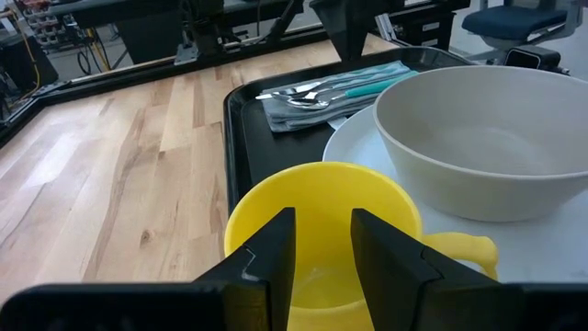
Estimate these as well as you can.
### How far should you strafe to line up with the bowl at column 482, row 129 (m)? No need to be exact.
My estimate is 0.17 meters to the right.

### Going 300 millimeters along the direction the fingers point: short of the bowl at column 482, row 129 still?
No.

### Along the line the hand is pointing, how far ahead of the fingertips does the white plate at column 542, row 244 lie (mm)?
79 millimeters or so.

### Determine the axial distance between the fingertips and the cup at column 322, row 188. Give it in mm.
About 71 millimeters, forward only.

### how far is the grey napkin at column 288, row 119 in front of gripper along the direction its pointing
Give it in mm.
Something like 296 millimeters.

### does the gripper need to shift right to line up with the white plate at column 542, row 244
Yes.

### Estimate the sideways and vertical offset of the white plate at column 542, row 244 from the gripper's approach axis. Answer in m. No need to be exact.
It's 0.16 meters to the right and 0.06 meters down in the gripper's frame.

